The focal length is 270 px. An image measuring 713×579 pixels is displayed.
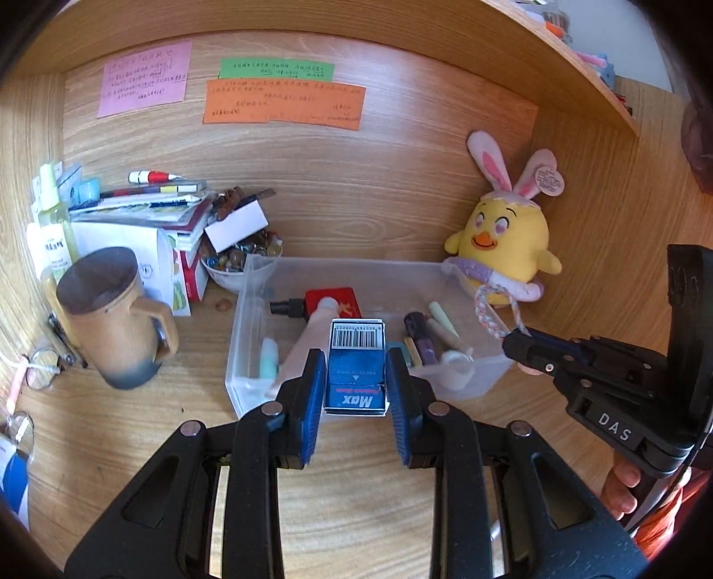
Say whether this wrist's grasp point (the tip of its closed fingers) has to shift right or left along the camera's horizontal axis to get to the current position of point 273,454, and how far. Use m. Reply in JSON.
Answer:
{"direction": "left", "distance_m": 0.023}

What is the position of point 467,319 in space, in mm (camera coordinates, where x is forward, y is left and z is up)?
(310, -133, -38)

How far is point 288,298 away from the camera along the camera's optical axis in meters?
0.313

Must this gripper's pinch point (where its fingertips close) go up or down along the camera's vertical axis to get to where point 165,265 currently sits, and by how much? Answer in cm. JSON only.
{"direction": "up", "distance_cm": 5.8}

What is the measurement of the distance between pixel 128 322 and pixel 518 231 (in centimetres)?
45.4

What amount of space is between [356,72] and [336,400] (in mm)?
364

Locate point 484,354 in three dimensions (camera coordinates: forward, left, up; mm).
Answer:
(273, -142, -73)

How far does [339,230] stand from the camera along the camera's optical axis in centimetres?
40.8

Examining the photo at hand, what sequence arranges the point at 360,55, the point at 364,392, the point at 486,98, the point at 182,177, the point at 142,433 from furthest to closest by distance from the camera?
the point at 486,98
the point at 182,177
the point at 360,55
the point at 142,433
the point at 364,392

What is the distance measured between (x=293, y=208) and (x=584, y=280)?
44.9cm

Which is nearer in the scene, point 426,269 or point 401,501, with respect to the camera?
point 401,501

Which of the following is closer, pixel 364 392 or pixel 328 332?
pixel 364 392

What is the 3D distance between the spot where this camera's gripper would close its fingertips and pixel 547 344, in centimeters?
11.9

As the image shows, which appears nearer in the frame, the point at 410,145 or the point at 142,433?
the point at 142,433

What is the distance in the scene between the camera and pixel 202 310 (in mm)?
301

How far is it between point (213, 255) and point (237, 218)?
54mm

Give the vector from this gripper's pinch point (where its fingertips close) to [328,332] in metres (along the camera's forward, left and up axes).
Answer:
(0.087, 0.022, -0.001)

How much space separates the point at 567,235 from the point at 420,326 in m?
0.290

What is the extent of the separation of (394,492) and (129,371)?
0.252 m

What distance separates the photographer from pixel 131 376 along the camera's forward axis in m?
0.180

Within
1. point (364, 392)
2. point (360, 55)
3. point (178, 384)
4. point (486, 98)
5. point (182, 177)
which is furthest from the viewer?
point (486, 98)

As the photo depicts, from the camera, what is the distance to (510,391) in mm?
271

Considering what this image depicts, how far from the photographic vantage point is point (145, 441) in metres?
0.156

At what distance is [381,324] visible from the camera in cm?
13.6

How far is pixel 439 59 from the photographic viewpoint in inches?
10.62

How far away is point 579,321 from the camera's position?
316 millimetres

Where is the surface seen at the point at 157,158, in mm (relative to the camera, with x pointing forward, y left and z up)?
(266, 267, 174)
